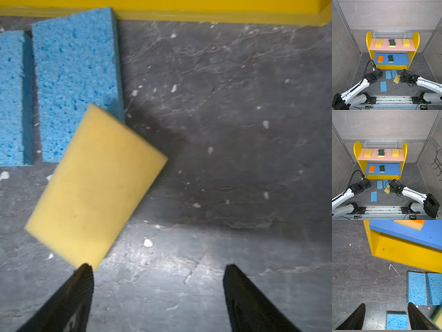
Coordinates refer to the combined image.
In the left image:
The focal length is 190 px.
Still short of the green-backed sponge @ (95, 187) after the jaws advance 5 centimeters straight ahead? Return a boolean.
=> true
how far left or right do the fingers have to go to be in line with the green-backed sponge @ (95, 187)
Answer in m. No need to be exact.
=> 0.05 meters left
